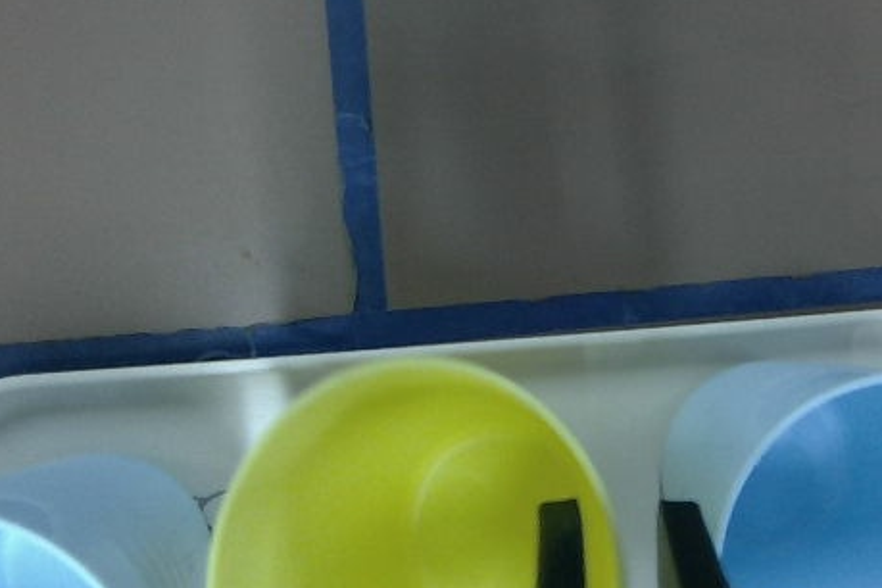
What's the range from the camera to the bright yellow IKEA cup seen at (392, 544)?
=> 20.7 centimetres
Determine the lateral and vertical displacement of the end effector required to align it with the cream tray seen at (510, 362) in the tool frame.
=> left 2.4 centimetres / up 1.5 centimetres
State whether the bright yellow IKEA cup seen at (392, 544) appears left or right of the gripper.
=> left
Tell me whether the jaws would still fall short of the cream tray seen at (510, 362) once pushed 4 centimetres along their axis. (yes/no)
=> yes
